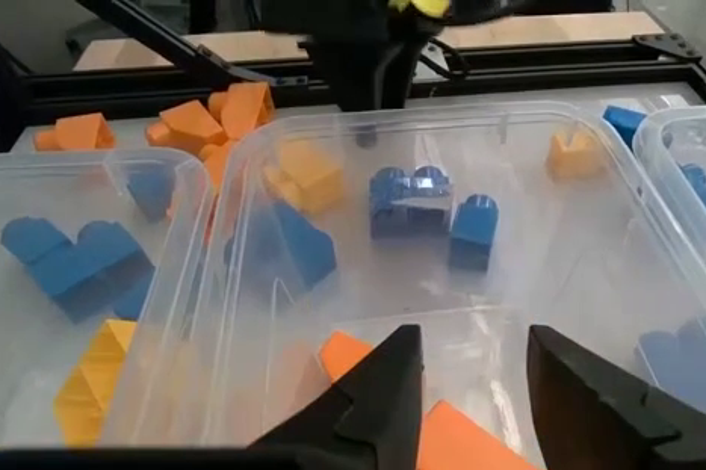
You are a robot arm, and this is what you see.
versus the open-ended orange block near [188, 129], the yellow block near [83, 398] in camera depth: closer
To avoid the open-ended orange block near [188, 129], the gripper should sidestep right.
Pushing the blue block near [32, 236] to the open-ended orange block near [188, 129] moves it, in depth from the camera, farther
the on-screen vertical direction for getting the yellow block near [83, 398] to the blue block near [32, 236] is up
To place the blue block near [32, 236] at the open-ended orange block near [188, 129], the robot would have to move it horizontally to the right in the image.
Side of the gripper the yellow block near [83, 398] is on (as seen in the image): left
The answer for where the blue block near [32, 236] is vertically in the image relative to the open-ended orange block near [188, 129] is down.
